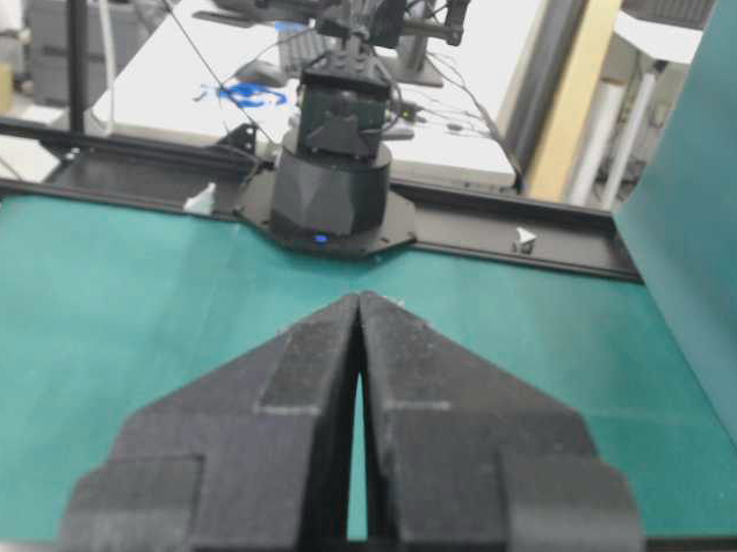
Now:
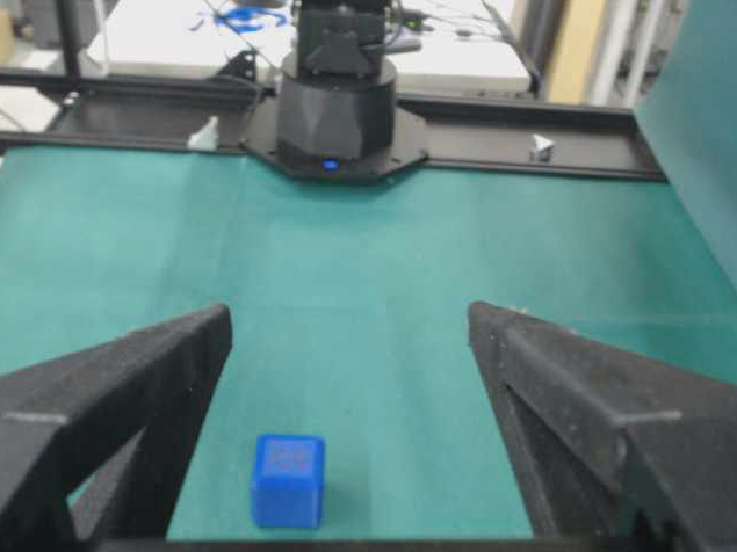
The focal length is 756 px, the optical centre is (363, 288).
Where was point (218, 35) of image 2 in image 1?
[220, 107]
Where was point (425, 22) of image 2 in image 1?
[418, 114]
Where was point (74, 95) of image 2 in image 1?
[76, 151]
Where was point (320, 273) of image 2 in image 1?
hidden
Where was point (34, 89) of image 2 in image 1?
[35, 142]
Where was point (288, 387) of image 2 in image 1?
hidden
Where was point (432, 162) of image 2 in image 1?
[419, 245]
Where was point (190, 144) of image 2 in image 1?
[187, 207]
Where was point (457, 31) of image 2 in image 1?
[448, 125]
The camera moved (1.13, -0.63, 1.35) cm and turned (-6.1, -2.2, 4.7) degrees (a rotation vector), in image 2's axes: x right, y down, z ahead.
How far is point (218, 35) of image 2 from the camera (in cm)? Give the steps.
In image 1: (220, 107)
Lens distortion: small
With the camera's turn undone = (220, 107) rotated by (6.1, 2.2, -4.7) degrees = (228, 33)
Disparity in x = 228 − 218 = 10 px
Pixels from centre = 228 − 363 = -135 px
Depth = (focal length × move right − pixels from centre × move ahead) / disparity = (756 × 1.13 − (-135) × 1.35) / 10 = (854.28 − (-182.25)) / 10 = 1036.53 / 10 = 103.7 cm
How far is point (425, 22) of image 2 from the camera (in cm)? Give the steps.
In image 1: (418, 114)
Lens distortion: small
With the camera's turn undone = (418, 114) rotated by (6.1, 2.2, -4.7) degrees = (431, 21)
Disparity in x = 431 − 425 = 6 px, too small to triangulate
Depth ≈ 119.0 cm
